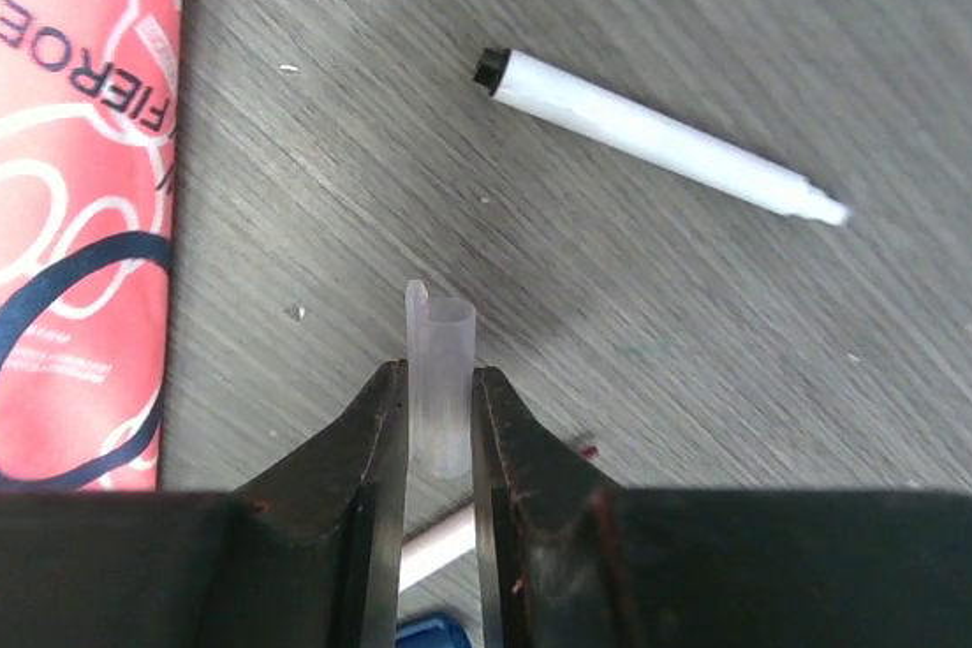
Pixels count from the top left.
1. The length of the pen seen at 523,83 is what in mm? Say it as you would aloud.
Eighty-four millimetres
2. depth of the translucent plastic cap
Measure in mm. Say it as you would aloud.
One hundred thirty-four millimetres
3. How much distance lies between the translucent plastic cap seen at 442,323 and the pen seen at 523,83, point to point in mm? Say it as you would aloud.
Forty-eight millimetres
